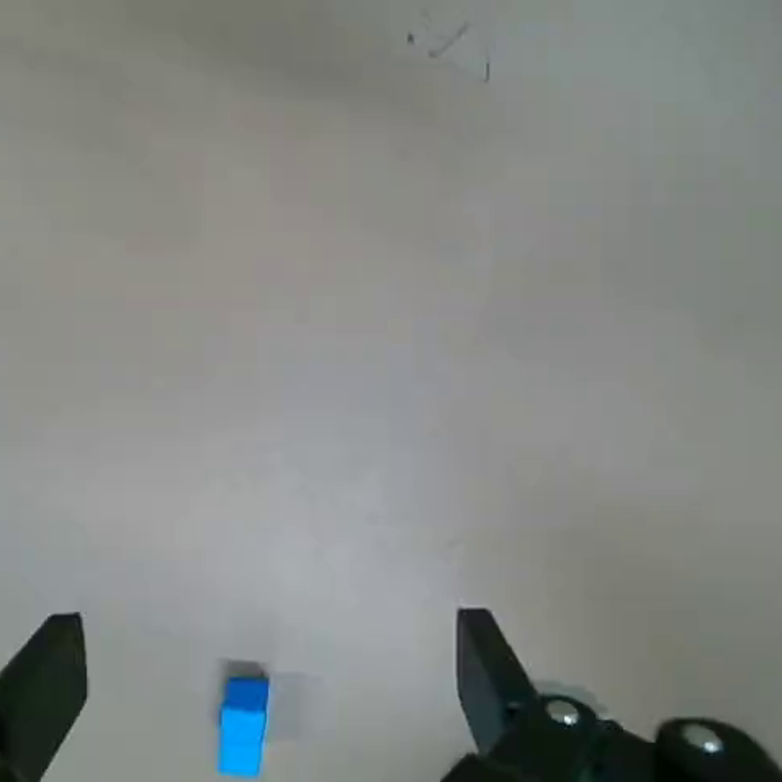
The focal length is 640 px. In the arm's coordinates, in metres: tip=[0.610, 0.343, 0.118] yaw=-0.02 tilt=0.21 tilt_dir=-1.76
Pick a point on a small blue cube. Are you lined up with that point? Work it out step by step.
Small blue cube: at (241, 737)
Spot straight below the gripper: (301, 436)
Gap right in the picture ≈ -0.028 m
Gap up in the picture ≈ -0.140 m
Picture right, in the arm's axes = (cos(yaw), sin(yaw)) = (cos(-0.02), sin(-0.02)) = (1.000, -0.020)
Picture up, in the arm's axes = (-sin(yaw), cos(yaw)) = (0.020, 1.000)
Move = gap right × picture right + gap up × picture up = -0.028 × (1.000, -0.020) + (-0.140) × (0.020, 1.000) = (-0.031, -0.139) m
Target = tip + move = (0.610, 0.343) + (-0.031, -0.139) = (0.579, 0.204) m
Distance to move = √((-0.031)² + (-0.139)²) = 0.142 m
Lined up (within 0.02 m)? 0.142 ≥ 0.02, so no
